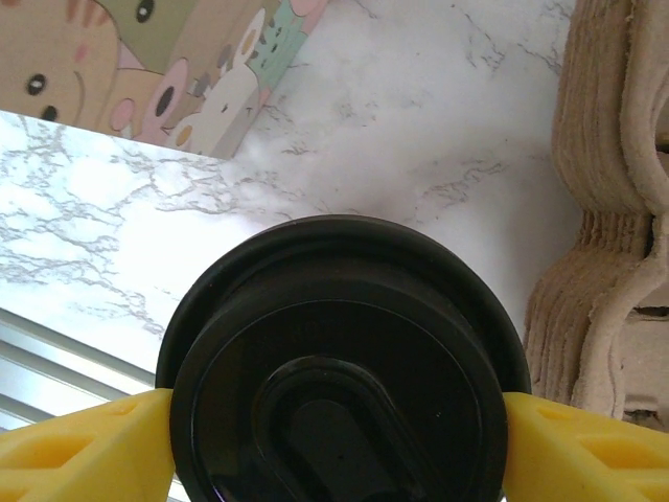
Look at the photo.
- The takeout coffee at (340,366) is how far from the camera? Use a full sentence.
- The distance from the camera to the takeout coffee at (340,366) comes out to 8.2cm.
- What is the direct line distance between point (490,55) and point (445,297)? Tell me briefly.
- The distance separating point (490,55) and point (445,297) is roughly 15.0cm.
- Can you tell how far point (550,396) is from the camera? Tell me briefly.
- The distance from the camera to point (550,396) is 14.9cm.
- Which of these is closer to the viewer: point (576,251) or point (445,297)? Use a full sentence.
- Of the two, point (576,251) and point (445,297), the one nearest the camera is point (445,297).
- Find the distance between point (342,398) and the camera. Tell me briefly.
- Point (342,398) has a depth from the camera of 8.3cm.
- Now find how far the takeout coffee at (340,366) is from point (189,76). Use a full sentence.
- The Euclidean distance from point (189,76) to the takeout coffee at (340,366) measures 8.9cm.
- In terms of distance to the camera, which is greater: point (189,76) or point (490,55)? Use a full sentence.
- Of point (189,76) and point (490,55), the camera is farther from point (490,55).
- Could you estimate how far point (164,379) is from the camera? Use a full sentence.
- The distance from the camera to point (164,379) comes out to 9.8cm.
